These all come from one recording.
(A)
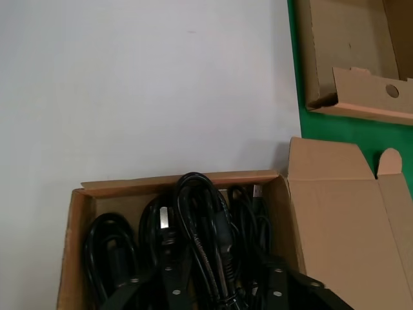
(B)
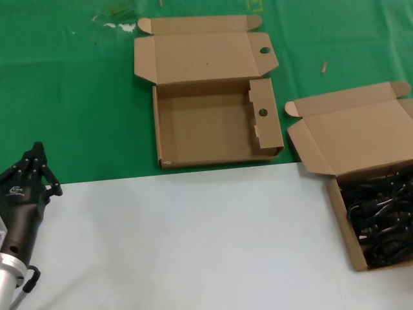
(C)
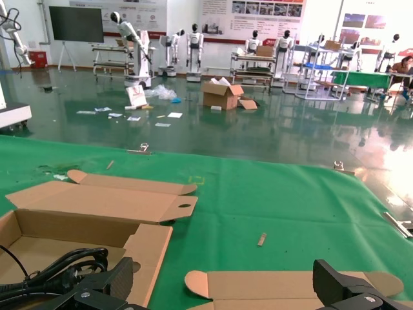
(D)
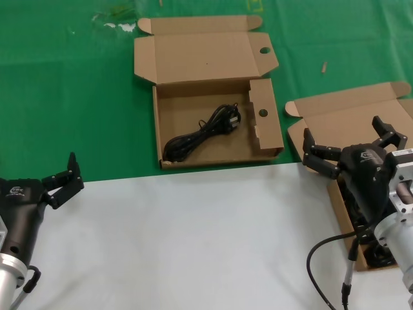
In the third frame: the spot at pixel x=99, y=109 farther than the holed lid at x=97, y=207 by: 127.3 in.
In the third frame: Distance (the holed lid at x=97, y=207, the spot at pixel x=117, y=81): 216.6 in.
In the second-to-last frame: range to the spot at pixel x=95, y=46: 216.5 in.
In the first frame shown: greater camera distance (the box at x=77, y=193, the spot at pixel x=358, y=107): The spot at pixel x=358, y=107.
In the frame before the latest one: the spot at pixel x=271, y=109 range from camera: 168.0 in.
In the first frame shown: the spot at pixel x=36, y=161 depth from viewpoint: 9.8 in.
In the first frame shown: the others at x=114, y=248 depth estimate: 8.7 in.
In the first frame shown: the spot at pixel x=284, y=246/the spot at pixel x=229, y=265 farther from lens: The spot at pixel x=284, y=246.
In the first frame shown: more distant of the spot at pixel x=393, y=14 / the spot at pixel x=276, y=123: The spot at pixel x=393, y=14.
